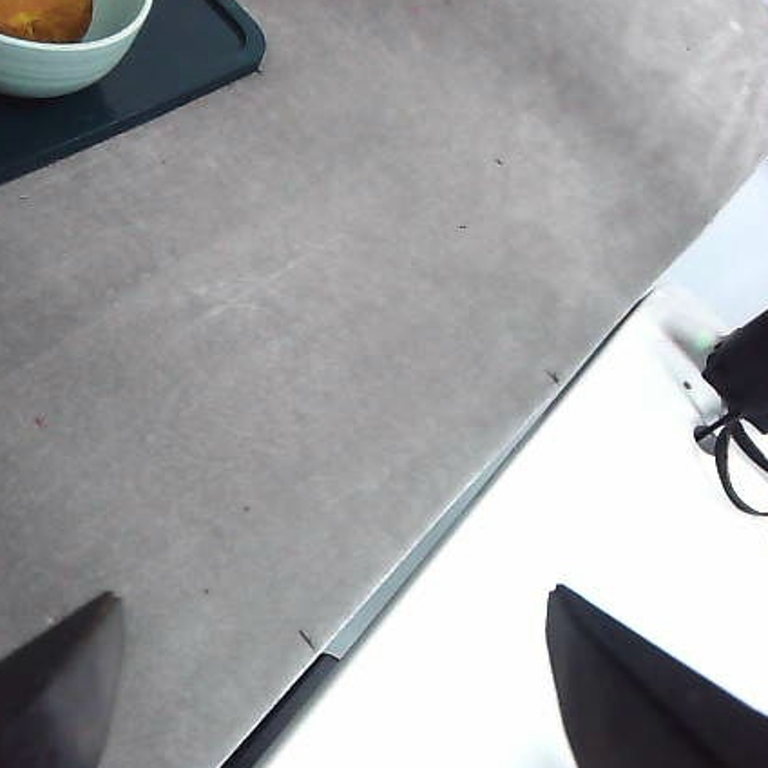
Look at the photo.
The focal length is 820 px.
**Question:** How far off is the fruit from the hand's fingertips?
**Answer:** 14.0 in.

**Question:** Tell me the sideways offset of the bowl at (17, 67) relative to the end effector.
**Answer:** About 5.6 in to the left, I think.

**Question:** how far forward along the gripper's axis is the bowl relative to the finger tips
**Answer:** 11.3 in along the approach axis.

